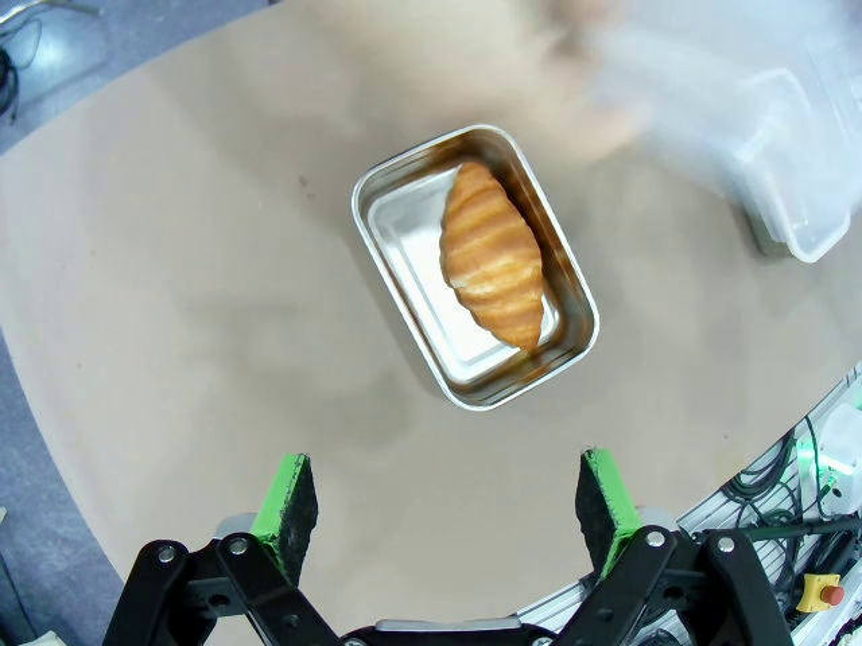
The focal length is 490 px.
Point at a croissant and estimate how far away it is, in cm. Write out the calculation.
Position in the image: (492, 256)
Endpoints: (492, 175), (492, 333)
Apparent span = 333 - 175 = 158 px
Real span ≈ 11.7 cm
Depth = focal length · real span / apparent span = 490 · 11.7 / 158 = 36.3 cm
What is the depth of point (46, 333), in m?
0.332
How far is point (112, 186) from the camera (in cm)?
33.5
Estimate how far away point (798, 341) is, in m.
0.438
